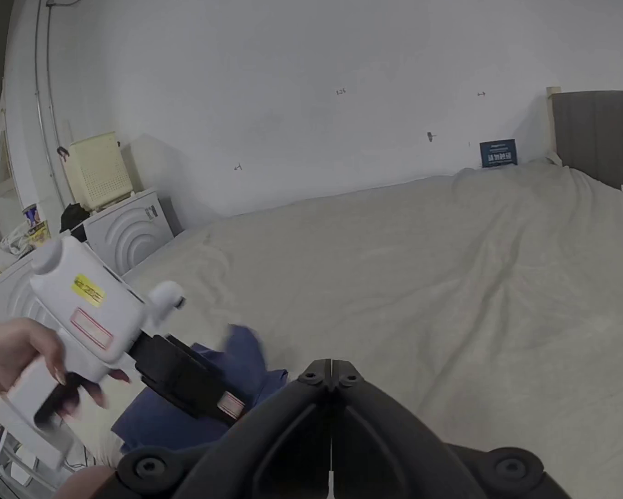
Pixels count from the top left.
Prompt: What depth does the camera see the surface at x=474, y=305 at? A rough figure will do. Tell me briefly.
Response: The surface at x=474, y=305 sits 0.32 meters from the camera.

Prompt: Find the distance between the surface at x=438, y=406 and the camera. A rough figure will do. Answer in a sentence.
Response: The distance from the camera to the surface at x=438, y=406 is 0.22 meters.

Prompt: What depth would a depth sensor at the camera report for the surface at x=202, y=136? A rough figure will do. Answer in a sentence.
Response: In camera coordinates, the surface at x=202, y=136 has a depth of 1.34 meters.

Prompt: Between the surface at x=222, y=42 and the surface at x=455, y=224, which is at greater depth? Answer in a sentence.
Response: Seen from the camera, of the surface at x=222, y=42 and the surface at x=455, y=224 the further one is the surface at x=222, y=42.

